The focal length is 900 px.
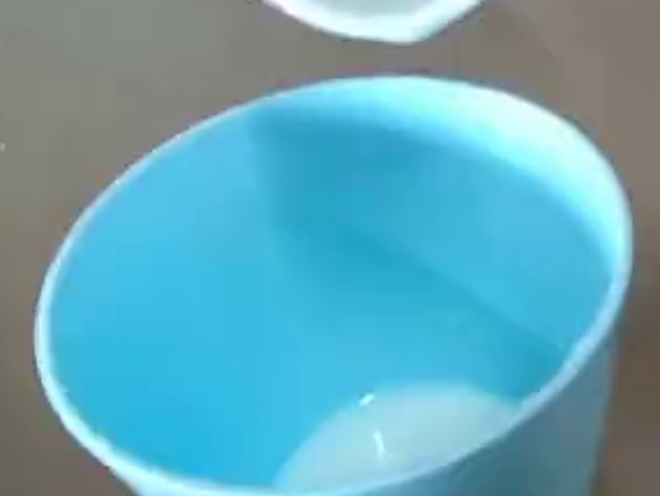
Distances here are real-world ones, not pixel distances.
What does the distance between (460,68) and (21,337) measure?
156 millimetres

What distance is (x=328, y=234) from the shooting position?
0.15 metres

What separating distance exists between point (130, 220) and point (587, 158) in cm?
6.5

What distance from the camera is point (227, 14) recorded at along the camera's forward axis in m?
0.36

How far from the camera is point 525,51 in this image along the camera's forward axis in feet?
0.97

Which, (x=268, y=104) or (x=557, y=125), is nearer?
(x=557, y=125)

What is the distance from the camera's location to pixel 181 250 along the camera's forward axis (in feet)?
0.46

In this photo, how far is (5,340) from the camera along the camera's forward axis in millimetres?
248

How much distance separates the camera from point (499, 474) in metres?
0.09

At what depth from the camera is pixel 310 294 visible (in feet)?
0.51

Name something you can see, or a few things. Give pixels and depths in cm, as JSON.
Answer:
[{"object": "little juice", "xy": [402, 432], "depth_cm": 16.9}, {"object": "blue cup", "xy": [347, 344], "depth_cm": 16.6}]

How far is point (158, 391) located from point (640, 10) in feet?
0.77

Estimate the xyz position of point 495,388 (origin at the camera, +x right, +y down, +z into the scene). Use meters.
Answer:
(0.031, 0.026, 0.164)

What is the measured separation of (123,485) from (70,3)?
0.813 feet

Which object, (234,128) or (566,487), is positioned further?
(234,128)

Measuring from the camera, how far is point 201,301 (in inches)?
5.70

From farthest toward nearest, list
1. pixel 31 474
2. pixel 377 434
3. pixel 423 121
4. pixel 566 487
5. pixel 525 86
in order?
pixel 525 86
pixel 31 474
pixel 377 434
pixel 423 121
pixel 566 487

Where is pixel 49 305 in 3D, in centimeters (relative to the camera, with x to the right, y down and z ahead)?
(-3.4, 0.7, 11.9)
